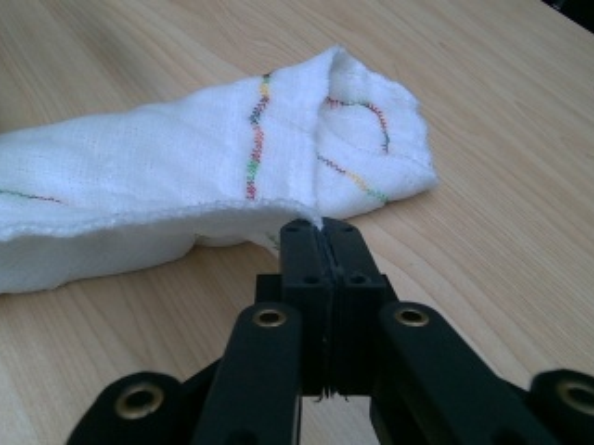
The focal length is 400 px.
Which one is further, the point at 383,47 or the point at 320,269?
the point at 383,47

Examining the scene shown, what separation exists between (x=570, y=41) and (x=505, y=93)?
0.140 metres

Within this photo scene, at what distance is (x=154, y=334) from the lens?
149mm

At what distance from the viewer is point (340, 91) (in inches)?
9.34

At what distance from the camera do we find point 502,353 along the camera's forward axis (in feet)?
0.586

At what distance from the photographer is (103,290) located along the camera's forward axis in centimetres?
15.3

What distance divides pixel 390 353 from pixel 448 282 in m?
0.139

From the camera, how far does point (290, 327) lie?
0.221 feet

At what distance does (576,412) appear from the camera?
54mm

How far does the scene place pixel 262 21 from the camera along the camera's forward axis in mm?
281

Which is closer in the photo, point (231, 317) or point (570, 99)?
point (231, 317)

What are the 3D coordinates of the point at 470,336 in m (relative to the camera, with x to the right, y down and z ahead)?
(0.076, 0.050, 0.179)

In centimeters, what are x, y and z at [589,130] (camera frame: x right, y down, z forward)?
(21.0, -6.6, 29.6)

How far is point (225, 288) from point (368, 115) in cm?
13.4

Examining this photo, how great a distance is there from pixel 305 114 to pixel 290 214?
0.089 meters

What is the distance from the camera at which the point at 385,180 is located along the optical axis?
0.646 ft

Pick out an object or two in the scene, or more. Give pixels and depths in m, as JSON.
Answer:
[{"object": "cloth", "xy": [121, 186], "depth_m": 0.143}]

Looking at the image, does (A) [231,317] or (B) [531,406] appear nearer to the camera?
(B) [531,406]
